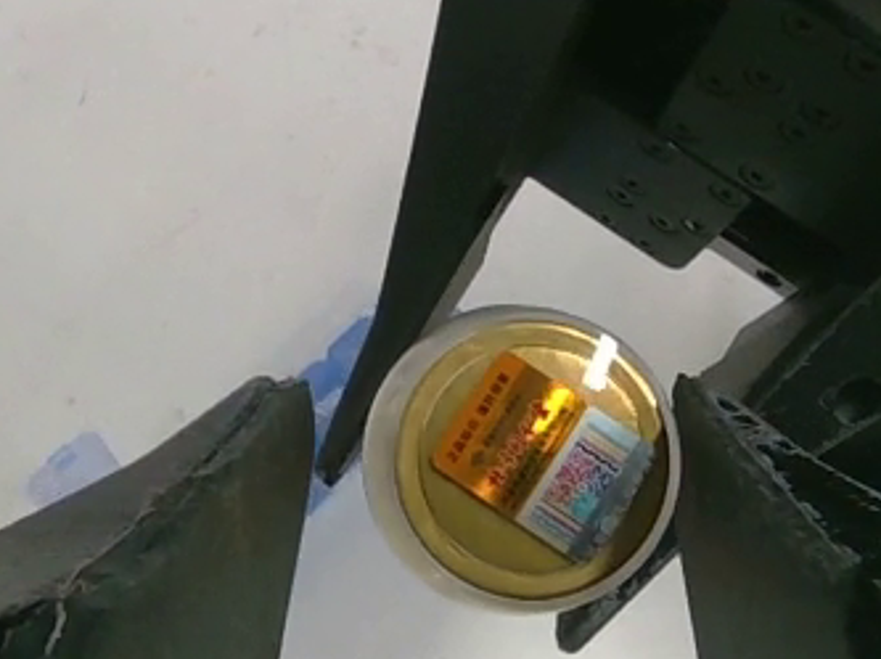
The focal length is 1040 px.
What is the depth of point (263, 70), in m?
0.49
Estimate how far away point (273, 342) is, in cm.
42.3
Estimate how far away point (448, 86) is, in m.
0.16
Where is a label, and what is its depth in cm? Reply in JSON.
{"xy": [546, 459], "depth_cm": 13.7}
